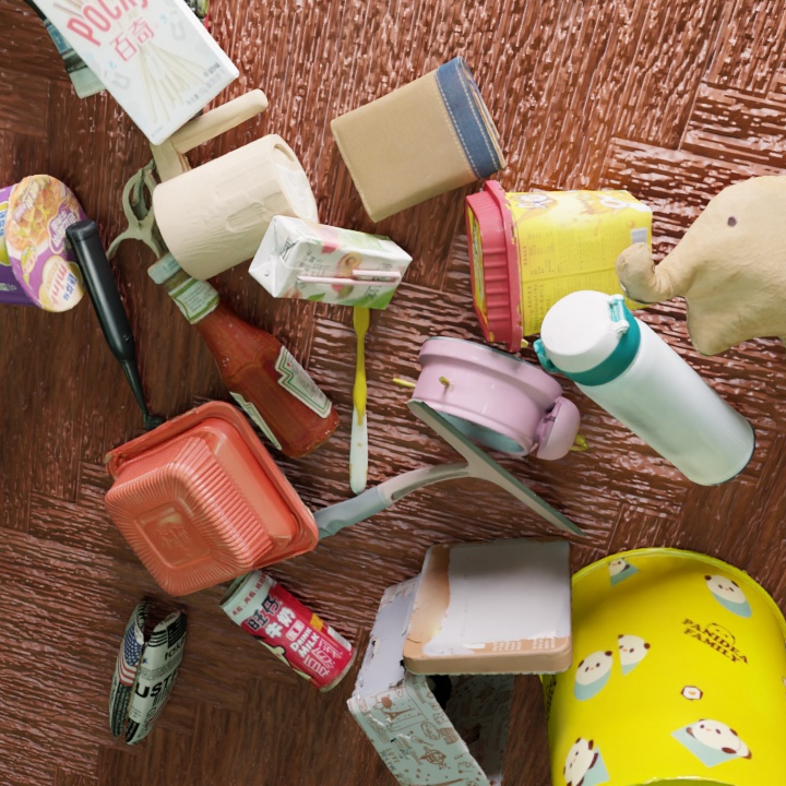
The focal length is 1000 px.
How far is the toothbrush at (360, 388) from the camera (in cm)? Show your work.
Edges: (361, 306), (357, 494)
True span parallel to the image plane ≈ 16.4 cm
Span in pixels = √((361 − 357)² + (494 − 306)²) = 188 px
Distance from the camera = focal length × true span ÷ span in pixels = 1000 × 16.4 ÷ 188 = 87.2 cm
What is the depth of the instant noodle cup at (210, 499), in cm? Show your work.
Edges: (161, 423), (243, 574)
True span parallel to the image plane ≈ 15.5 cm
Span in pixels = √((243 − 161)² + (574 − 423)²) = 172 px
Distance from the camera = focal length × true span ÷ span in pixels = 1000 × 15.5 ÷ 172 = 90.1 cm
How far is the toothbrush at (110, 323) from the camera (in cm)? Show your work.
Edges: (79, 221), (147, 429)
True span parallel to the image plane ≈ 19.1 cm
Span in pixels = √((147 − 79)² + (429 − 221)²) = 219 px
Distance from the camera = focal length × true span ÷ span in pixels = 1000 × 19.1 ÷ 219 = 87.2 cm
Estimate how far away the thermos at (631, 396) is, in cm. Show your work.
Edges: (550, 307), (749, 461)
True span parallel to the image plane ≈ 18.7 cm
Span in pixels = √((749 − 550)² + (461 − 307)²) = 252 px
Distance from the camera = focal length × true span ÷ span in pixels = 1000 × 18.7 ÷ 252 = 74.2 cm
